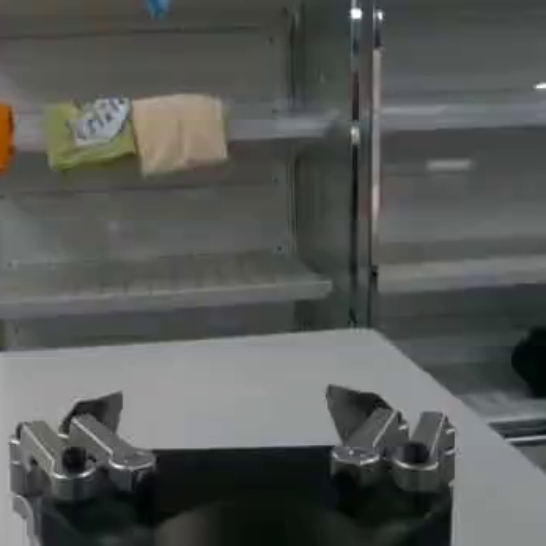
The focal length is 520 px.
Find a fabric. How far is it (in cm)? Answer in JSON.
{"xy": [88, 129], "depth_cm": 110.0}
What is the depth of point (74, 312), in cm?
117.5
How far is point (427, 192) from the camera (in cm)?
153.9
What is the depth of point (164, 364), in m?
0.585
